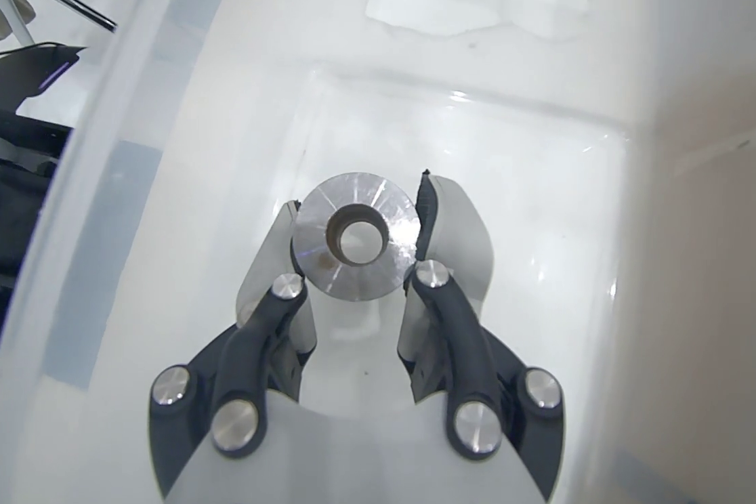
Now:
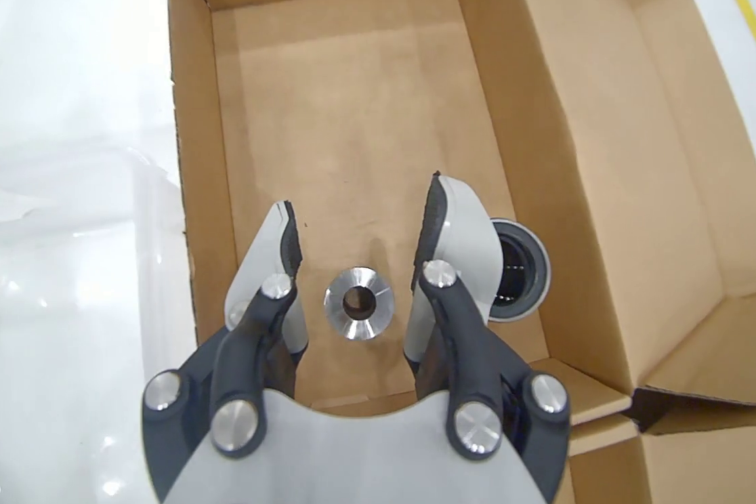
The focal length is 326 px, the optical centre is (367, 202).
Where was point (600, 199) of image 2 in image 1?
out of view
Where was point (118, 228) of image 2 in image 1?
[502, 113]
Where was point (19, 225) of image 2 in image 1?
[407, 52]
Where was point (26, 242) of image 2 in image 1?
[372, 84]
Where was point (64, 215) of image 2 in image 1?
[487, 60]
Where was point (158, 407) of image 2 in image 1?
on the gripper
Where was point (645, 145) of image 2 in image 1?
out of view
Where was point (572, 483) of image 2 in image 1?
out of view
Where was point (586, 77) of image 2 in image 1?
out of view
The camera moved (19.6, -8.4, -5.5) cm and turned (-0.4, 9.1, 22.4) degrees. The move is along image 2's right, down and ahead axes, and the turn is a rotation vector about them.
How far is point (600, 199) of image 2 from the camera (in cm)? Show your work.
In image 1: out of view, so can't triangulate
Estimated depth ≈ 17.5 cm
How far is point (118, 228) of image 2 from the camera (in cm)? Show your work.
In image 1: (502, 113)
Lens distortion: small
With the camera's turn undone = (502, 113) rotated by (0.4, -9.1, -22.4) degrees = (404, 81)
Shift in x = 404 - 118 = 286 px
Pixels from centre = 404 - 367 = 37 px
Depth = (focal length · move right - pixels from centre · move ahead) / shift = (326 · 19.6 - 37 · (-5.5)) / 286 = (6389.6 - (-203.5)) / 286 = 6593.1 / 286 = 23.1 cm
